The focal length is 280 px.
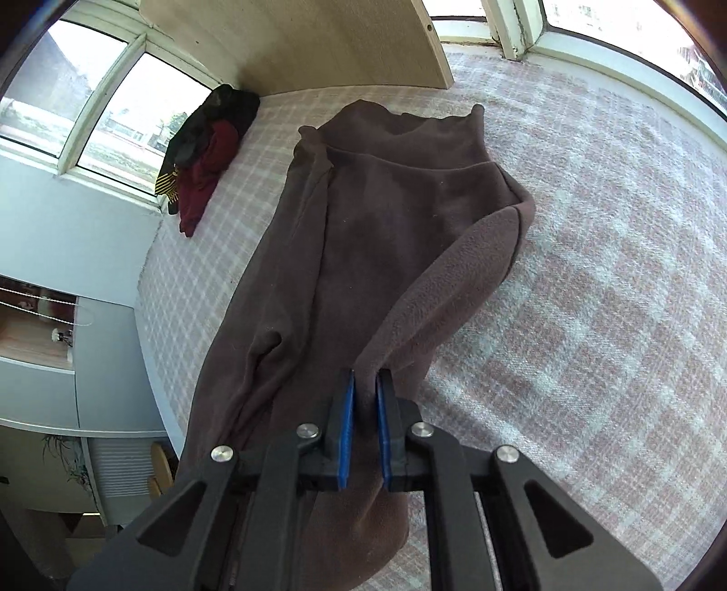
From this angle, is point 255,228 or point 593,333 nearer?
point 593,333

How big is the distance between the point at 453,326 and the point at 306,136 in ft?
0.80

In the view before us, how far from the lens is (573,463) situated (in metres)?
0.11

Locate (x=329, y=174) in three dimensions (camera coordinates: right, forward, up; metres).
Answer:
(-0.031, 0.238, 0.119)

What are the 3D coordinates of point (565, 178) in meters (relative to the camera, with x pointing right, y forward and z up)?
(0.142, 0.142, 0.088)

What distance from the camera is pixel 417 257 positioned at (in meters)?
0.18

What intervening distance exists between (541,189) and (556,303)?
8.0 cm

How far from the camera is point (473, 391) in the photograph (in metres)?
0.16

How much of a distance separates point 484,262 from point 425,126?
0.509ft

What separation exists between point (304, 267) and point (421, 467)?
18.9 cm

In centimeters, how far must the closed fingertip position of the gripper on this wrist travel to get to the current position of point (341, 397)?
3.5

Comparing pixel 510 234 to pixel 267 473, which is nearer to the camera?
pixel 267 473

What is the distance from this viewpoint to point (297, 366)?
21.9 cm

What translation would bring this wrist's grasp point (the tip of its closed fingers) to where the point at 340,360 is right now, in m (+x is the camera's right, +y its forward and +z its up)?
(-0.018, 0.074, -0.005)

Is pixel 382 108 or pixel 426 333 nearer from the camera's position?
pixel 426 333

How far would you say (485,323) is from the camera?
0.16m

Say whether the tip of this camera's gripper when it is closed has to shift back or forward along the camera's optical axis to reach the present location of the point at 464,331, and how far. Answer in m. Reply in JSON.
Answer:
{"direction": "forward", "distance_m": 0.039}

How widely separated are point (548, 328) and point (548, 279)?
3.0 centimetres

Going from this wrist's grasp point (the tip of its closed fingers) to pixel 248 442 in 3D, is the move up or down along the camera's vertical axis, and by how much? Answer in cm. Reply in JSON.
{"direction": "down", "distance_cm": 9.5}

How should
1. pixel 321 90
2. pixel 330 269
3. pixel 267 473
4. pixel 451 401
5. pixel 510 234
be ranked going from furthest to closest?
pixel 321 90 → pixel 330 269 → pixel 451 401 → pixel 510 234 → pixel 267 473

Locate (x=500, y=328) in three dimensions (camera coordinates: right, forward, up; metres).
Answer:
(0.084, 0.157, -0.015)

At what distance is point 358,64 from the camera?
0.797 ft

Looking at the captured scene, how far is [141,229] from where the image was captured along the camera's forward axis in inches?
22.64

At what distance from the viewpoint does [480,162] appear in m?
0.17

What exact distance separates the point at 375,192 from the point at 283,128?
0.25 m

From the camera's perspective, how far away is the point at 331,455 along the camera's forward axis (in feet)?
0.23

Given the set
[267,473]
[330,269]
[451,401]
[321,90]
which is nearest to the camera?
[267,473]
